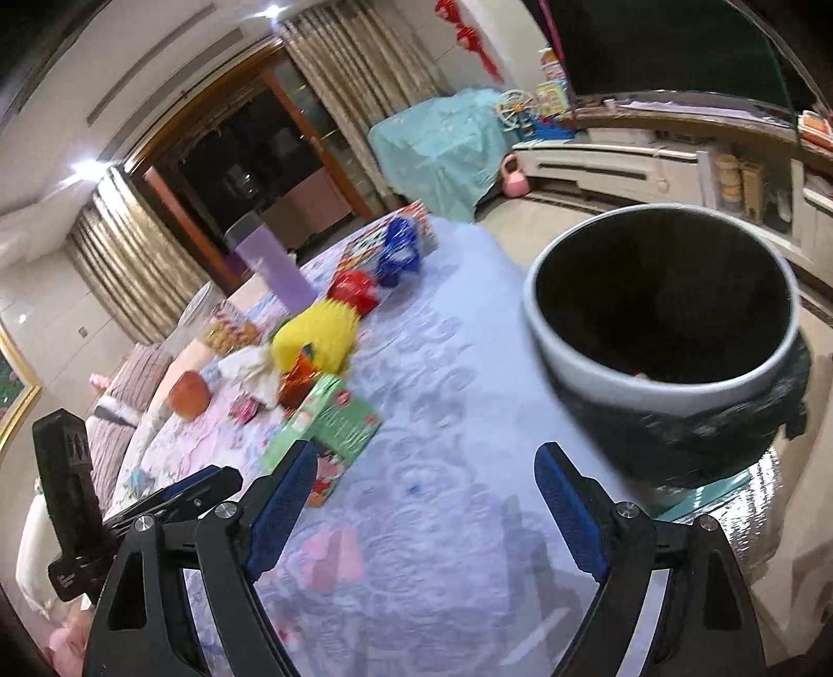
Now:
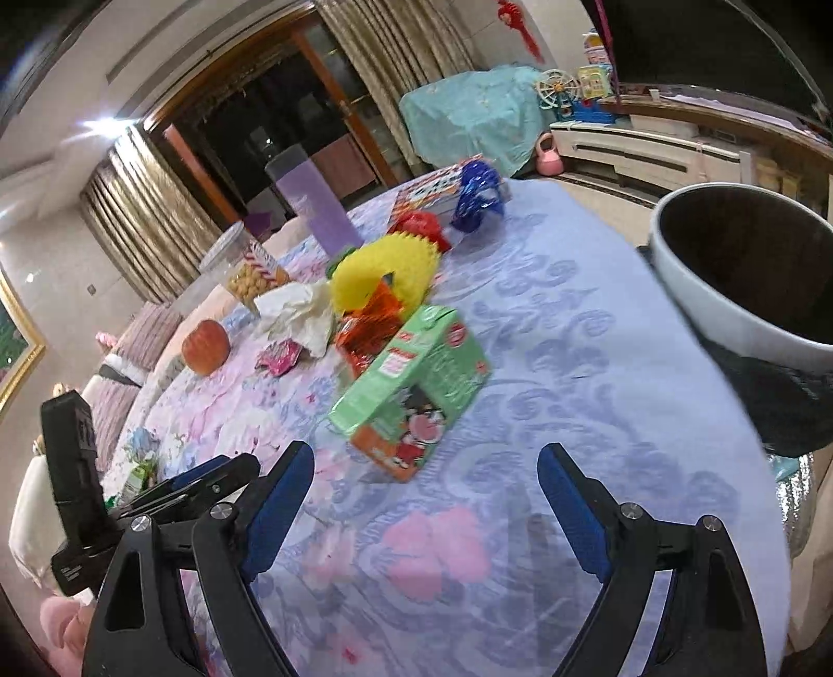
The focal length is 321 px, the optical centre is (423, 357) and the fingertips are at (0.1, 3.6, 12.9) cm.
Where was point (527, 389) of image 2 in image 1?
[405, 436]
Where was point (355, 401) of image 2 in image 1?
[275, 449]
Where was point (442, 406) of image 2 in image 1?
[340, 451]
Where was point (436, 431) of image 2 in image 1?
[337, 470]
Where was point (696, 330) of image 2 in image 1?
[555, 381]
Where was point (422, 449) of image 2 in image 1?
[328, 483]
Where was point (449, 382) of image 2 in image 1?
[342, 433]
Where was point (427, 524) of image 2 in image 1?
[328, 538]
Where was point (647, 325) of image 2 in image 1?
[502, 378]
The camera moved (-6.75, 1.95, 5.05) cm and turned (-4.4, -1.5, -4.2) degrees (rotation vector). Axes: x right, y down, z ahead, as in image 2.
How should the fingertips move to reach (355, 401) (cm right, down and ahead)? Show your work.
In image 1: (275, 449)
Lens distortion: too large to triangulate
Depth by eye ≈ 15.6 cm
Right of the camera = (x − centre x) × depth ÷ focal length = (355 − 423) × 15.6 ÷ 321 = -3.3 cm
Down from the camera = (y − centre y) × depth ÷ focal length = (401 − 357) × 15.6 ÷ 321 = 2.1 cm
Offset = (right, down, depth) − fingertips = (-3.3, 2.1, 15.6) − (0.1, 3.6, 12.9) = (-3.4, -1.5, 2.7) cm
Between the fingers? no
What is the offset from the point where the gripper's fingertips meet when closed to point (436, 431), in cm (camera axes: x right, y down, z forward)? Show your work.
In image 1: (337, 470)
Lens distortion: too large to triangulate
Depth by eye ≈ 16.8 cm
Right of the camera = (x − centre x) × depth ÷ focal length = (436 − 423) × 16.8 ÷ 321 = 0.7 cm
Down from the camera = (y − centre y) × depth ÷ focal length = (431 − 357) × 16.8 ÷ 321 = 3.9 cm
Offset = (right, down, depth) − fingertips = (0.7, 3.9, 16.8) − (0.1, 3.6, 12.9) = (0.6, 0.3, 3.9) cm
Between the fingers? no
